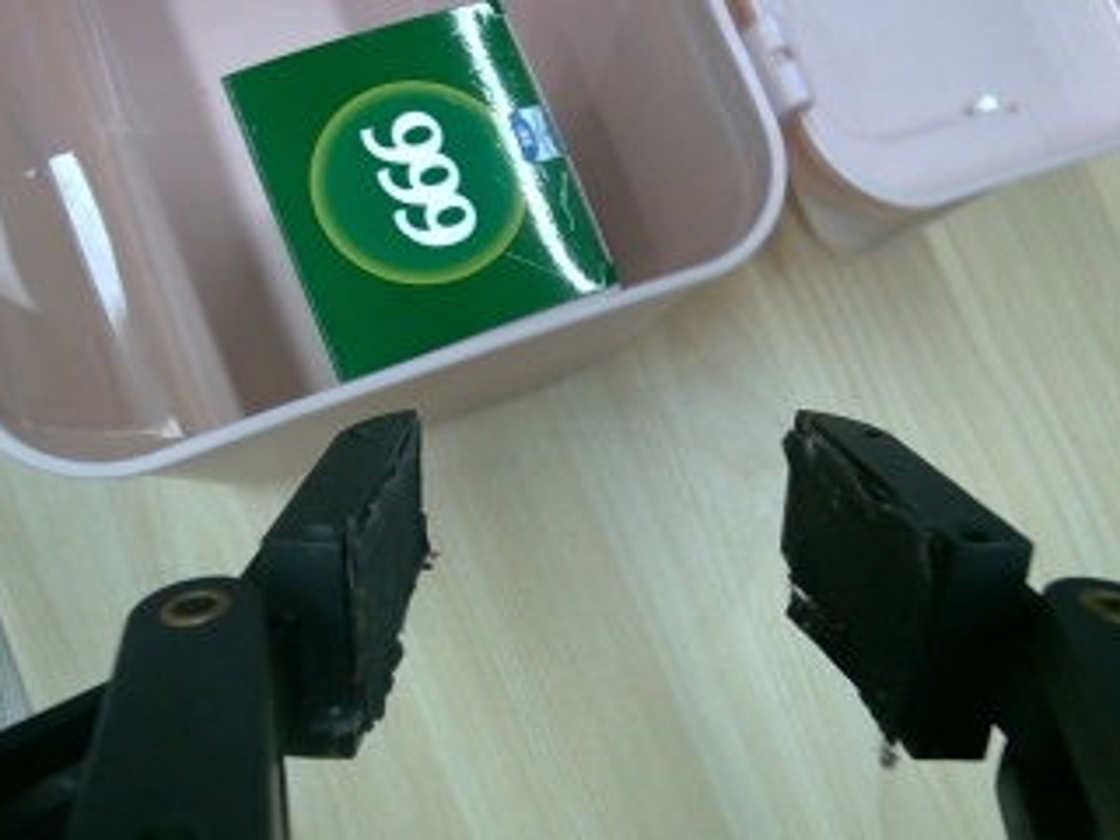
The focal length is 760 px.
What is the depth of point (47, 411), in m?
0.144
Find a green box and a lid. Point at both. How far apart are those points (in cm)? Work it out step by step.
Green box: pixel (418, 176), depth: about 19.2 cm
Lid: pixel (950, 96), depth: about 20.3 cm
Difference across the image: about 14.3 cm
Depth difference = 20.3 - 19.2 = 1.1 cm
Straight-line distance = sqrt(difference across the image^2 + depth difference^2) = sqrt(14.3^2 + 1.1^2) = 14.3 cm
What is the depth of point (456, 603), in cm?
25.6
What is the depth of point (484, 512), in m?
0.261
